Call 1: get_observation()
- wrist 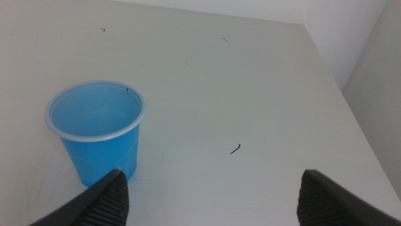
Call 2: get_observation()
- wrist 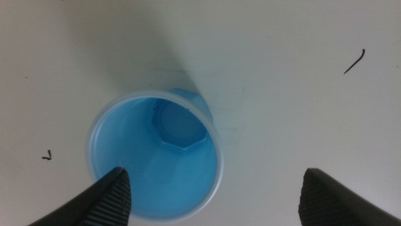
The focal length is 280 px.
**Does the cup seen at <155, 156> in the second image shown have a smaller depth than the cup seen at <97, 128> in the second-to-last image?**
Yes

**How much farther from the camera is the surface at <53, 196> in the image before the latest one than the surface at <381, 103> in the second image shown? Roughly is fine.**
0.04 m

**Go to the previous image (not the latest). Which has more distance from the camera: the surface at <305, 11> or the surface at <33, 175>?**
The surface at <305, 11>

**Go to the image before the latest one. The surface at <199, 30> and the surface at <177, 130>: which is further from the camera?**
The surface at <199, 30>

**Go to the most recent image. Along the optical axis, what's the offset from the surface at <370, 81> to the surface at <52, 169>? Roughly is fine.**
Around 0.04 m

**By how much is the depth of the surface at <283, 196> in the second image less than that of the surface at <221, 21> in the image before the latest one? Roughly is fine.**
0.35 m

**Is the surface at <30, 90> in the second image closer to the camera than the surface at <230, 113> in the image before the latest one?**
Yes

